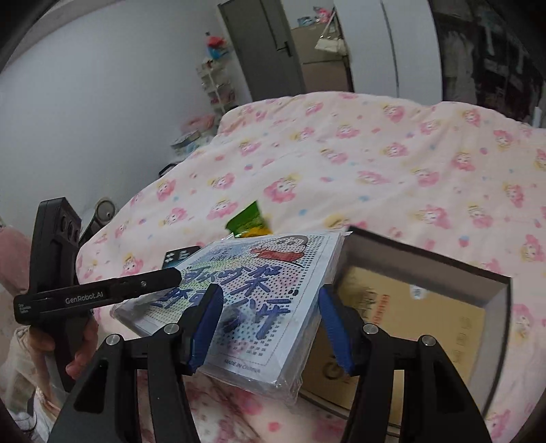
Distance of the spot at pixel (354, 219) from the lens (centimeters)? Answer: 41.3 cm.
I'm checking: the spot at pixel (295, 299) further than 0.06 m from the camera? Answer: Yes.
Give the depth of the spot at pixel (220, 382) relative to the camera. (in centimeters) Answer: 26.8 cm.
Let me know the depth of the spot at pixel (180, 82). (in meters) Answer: 1.783 m.
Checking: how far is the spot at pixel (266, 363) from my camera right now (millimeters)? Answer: 85 mm.
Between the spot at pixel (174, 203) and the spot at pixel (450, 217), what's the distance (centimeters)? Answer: 78.8 cm.
